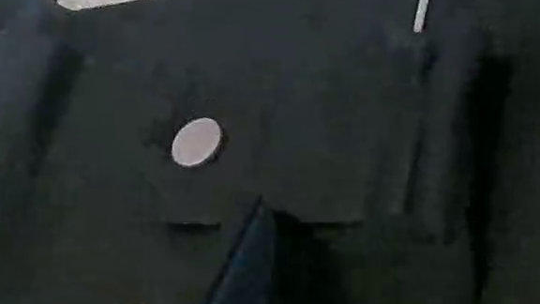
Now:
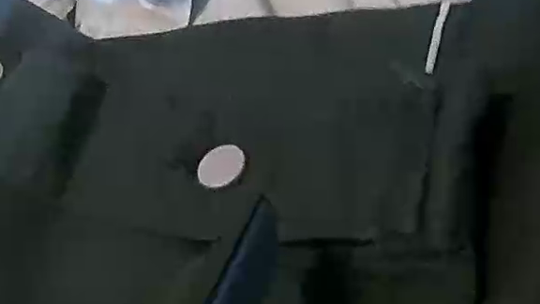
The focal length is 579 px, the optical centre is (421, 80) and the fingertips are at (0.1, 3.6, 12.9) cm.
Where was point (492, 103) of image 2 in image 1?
[487, 66]
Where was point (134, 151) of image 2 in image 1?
[112, 128]
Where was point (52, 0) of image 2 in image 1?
out of view
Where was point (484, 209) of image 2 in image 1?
[482, 185]
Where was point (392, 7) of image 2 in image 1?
out of view
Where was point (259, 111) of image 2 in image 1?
[237, 80]
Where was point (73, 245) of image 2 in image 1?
[58, 233]
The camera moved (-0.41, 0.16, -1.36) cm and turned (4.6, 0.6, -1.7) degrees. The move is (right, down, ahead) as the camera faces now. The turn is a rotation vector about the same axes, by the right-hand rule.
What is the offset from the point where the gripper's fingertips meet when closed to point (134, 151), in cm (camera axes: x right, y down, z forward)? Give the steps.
Same point in image 1: (112, 128)
Lens distortion: too large to triangulate
Depth by eye ≈ 14.7 cm
Right of the camera ≈ -8.0 cm
Down from the camera ≈ 2.0 cm
From the fingertips = (right, down, depth) − fingertips = (-8.0, 2.0, 14.7) − (0.1, 3.6, 12.9) = (-8.1, -1.6, 1.8) cm
Between the fingers? no
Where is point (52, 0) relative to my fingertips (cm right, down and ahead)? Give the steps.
Same point in image 1: out of view, so can't triangulate
Depth by eye ≈ 24.4 cm
Right of the camera ≈ -18.5 cm
Down from the camera ≈ -4.0 cm
From the fingertips = (right, down, depth) − fingertips = (-18.5, -4.0, 24.4) − (0.1, 3.6, 12.9) = (-18.6, -7.6, 11.5) cm
Between the fingers? no
